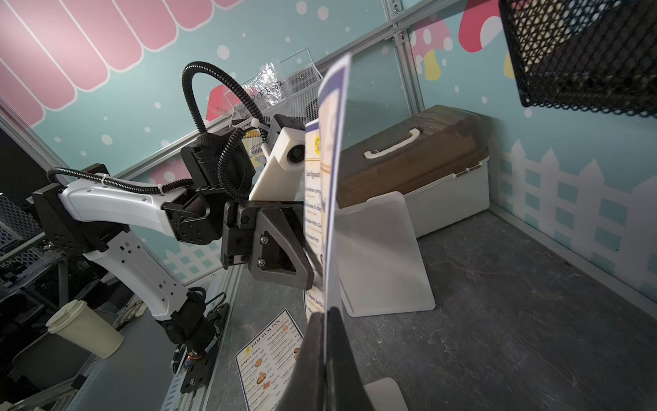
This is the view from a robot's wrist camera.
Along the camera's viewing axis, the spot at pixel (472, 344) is 35.4 centimeters out.
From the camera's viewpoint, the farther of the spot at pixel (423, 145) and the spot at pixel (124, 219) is the spot at pixel (423, 145).
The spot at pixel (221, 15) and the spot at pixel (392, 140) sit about 51.9 centimeters from each other.
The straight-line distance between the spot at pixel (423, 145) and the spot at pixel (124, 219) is 54.0 centimeters.
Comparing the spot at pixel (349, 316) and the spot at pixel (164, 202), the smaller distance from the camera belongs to the spot at pixel (164, 202).
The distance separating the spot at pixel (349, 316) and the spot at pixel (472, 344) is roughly 21.7 centimeters.
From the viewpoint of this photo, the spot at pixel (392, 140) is 52.9 centimeters away.
